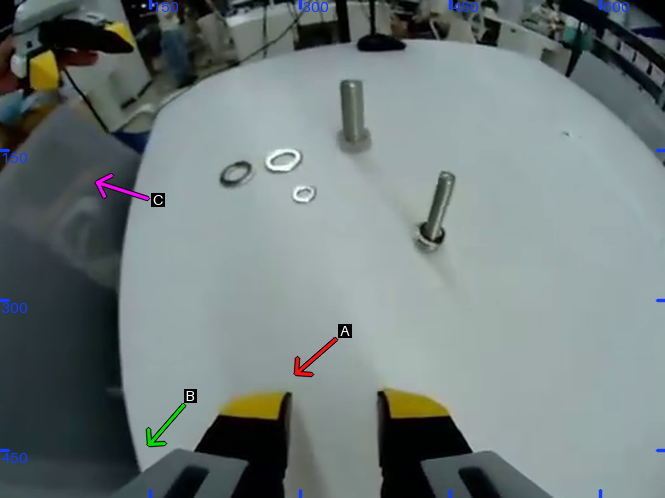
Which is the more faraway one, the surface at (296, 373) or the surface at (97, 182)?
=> the surface at (97, 182)
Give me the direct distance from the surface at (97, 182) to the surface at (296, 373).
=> 317 mm
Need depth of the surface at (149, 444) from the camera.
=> 112 mm
